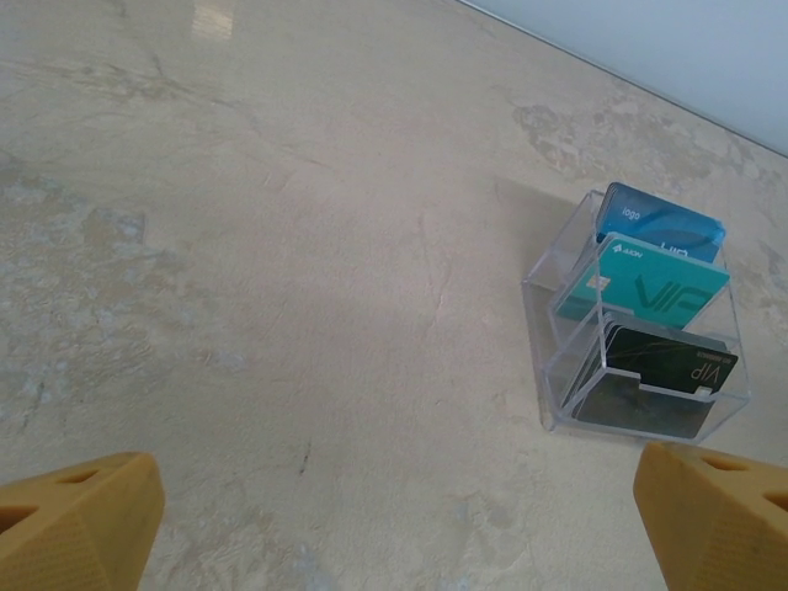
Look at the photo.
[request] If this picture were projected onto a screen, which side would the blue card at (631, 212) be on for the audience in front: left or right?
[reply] right
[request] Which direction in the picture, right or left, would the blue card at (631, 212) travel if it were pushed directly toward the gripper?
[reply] left
